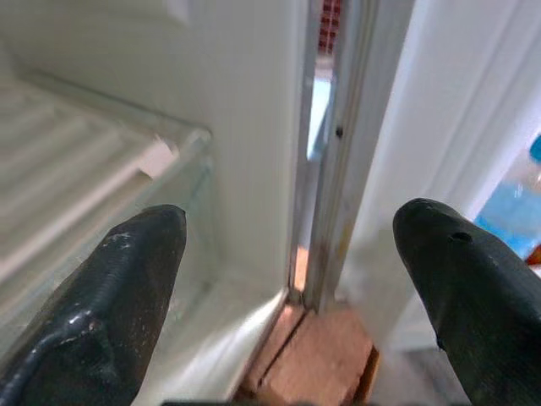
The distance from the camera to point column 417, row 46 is 19.2 cm.
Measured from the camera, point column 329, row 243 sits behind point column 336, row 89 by 11.8 cm.
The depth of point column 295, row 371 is 42.6 cm.
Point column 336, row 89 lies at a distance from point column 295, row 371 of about 34.5 cm.
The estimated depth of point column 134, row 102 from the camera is 30.6 cm.
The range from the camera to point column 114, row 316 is 5.9 cm.
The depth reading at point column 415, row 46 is 19.2 cm.
